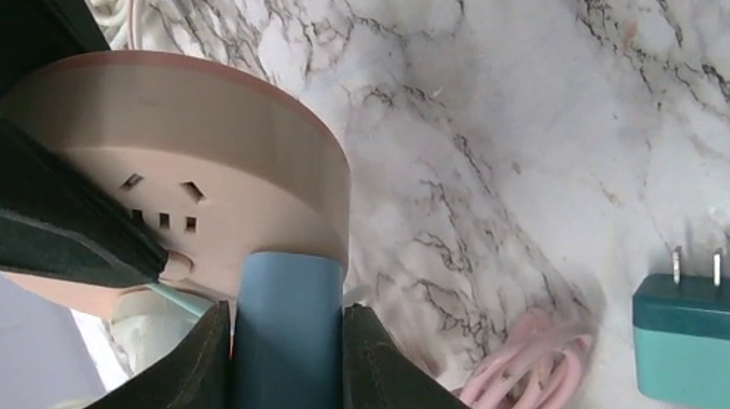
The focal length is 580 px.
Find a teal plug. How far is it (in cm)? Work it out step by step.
Location: (699, 327)
Edge pixels: (695, 406), (704, 277)
Span in the image = √((704 − 695)² + (406 − 277)²) = 129 px
Real span ≈ 4.8 cm
Depth = focal length × real span / span in the image = 580 × 4.8 / 129 = 21.6 cm
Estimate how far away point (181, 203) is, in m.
0.132
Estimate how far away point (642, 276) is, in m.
0.238
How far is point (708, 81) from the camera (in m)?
0.201
